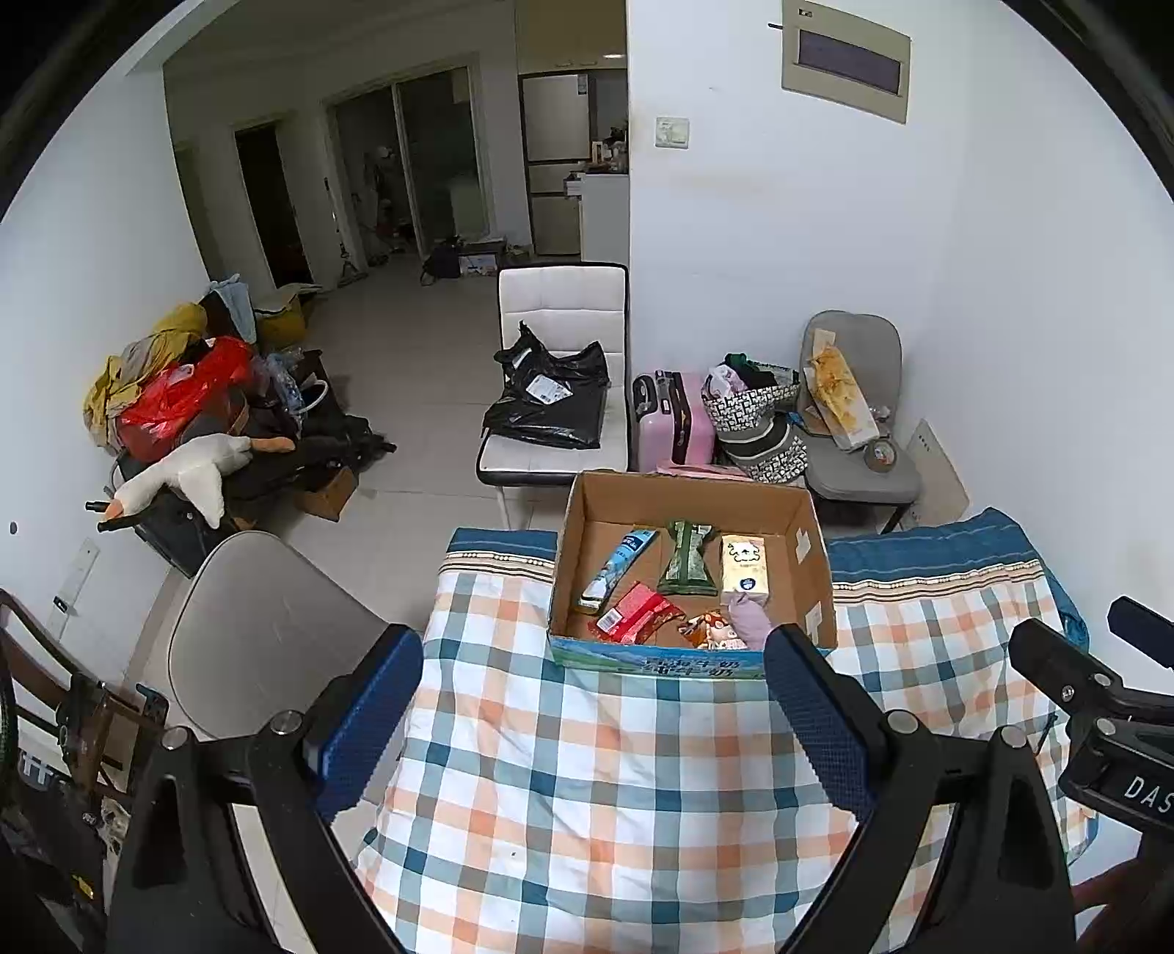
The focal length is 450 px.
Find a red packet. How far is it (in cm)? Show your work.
Pixel: (642, 610)
Opposite edges: (619, 600), (650, 636)
Size in pixels = sqrt((650 - 619)^2 + (636 - 600)^2) = 48 px
Real size ≈ 6.1 cm
Depth = focal length * real size / size in pixels = 450 * 6.1 / 48 = 57.2 cm
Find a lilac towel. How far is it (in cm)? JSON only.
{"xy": [748, 617], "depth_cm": 52.7}
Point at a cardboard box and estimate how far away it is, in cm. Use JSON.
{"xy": [328, 501], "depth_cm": 159.5}
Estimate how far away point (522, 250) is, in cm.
330.1
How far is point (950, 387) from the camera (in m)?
0.96
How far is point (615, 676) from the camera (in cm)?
52.4
